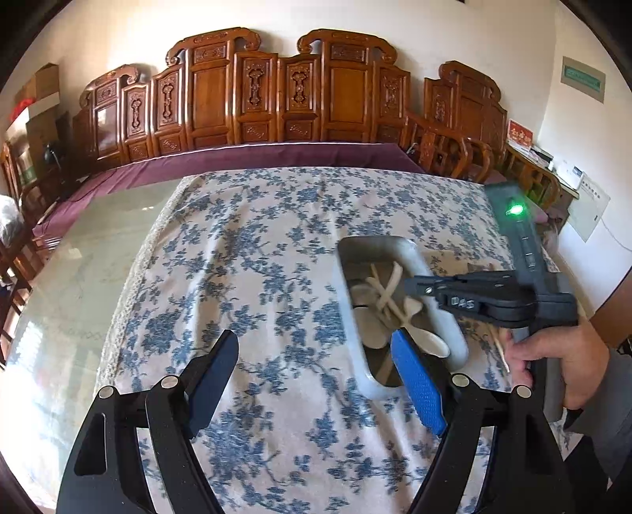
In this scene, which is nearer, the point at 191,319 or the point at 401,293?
the point at 191,319

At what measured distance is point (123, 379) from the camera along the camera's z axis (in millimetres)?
212

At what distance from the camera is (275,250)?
1.264ft

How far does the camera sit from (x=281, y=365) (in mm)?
258

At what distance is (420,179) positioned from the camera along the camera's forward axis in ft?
2.073

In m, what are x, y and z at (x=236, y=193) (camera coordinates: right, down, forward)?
(-0.175, -0.165, 0.498)

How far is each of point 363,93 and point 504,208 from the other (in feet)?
4.056

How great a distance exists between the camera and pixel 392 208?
0.502 metres

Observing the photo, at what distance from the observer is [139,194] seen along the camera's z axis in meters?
0.517

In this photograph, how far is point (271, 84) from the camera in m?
0.941

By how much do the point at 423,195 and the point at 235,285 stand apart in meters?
0.498

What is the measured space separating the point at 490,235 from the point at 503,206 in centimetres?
44.9

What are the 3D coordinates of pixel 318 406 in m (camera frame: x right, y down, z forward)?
(0.003, 0.145, 0.228)

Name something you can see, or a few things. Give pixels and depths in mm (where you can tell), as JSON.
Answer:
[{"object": "glass-topped table", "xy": [91, 269]}, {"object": "blue-flowered cloth", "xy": [277, 244], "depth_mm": 397}, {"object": "white rectangular tray", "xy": [447, 317]}, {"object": "purple cloth", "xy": [253, 159], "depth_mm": 928}]

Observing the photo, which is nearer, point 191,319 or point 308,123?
point 191,319

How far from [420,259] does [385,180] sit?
0.356m

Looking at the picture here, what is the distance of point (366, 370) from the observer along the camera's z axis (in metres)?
0.208

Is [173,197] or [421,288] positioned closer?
[421,288]
